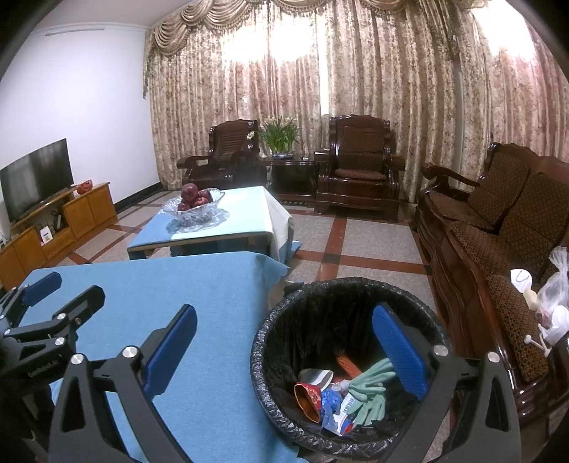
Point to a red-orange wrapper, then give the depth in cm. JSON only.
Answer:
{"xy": [308, 395], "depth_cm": 36.4}

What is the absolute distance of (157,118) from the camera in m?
3.04

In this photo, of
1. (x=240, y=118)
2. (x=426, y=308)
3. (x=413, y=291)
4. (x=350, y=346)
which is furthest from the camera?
(x=240, y=118)

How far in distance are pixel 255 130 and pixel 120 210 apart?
2564mm

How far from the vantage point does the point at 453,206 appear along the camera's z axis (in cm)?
124.1

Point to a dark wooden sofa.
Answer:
[498,228]

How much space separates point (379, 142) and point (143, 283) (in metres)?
2.52

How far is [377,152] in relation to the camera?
7.093ft

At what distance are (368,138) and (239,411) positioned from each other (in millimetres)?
2612

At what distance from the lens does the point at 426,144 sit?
6.850 ft

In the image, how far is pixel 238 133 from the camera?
2.62m

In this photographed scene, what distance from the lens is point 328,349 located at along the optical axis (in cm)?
47.6

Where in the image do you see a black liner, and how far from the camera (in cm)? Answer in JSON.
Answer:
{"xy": [341, 296], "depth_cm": 43.4}

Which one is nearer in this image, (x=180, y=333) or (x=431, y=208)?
(x=180, y=333)

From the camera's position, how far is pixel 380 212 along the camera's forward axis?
199.9cm

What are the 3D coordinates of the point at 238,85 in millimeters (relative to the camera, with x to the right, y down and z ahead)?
(-644, -2185, 2416)

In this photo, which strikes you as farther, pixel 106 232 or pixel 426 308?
pixel 106 232

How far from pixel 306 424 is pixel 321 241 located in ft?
4.90

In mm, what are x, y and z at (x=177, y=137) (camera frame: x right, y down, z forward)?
(-1856, -1814, 3136)

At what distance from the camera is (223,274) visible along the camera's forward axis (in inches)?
21.23
